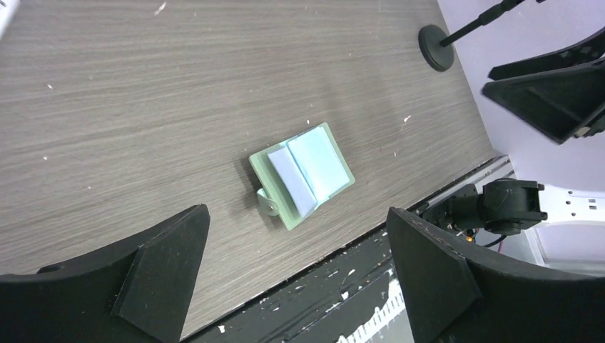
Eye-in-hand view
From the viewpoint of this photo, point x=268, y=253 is 15.3in away.
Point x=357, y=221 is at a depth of 18.8in.
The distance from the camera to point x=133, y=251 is 3.4in.
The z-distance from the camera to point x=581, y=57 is 12.1in.
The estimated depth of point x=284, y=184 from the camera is 15.2in.
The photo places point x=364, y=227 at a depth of 19.0in.
